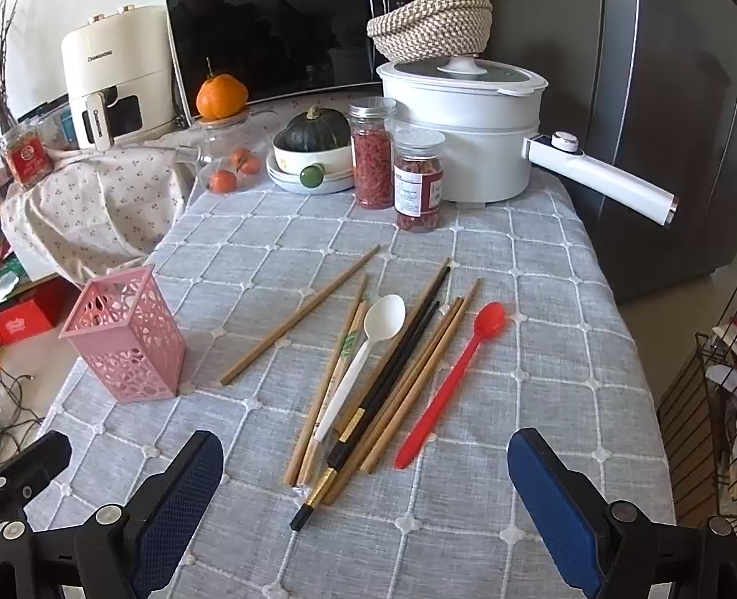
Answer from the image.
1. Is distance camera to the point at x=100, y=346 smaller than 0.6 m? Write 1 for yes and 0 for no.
1
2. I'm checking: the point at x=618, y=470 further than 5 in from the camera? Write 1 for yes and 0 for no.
1
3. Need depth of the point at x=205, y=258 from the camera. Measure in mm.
459
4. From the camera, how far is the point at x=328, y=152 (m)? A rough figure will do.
0.49
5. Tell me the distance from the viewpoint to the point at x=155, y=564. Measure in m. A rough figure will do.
0.06
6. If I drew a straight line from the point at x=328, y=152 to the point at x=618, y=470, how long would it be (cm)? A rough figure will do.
49
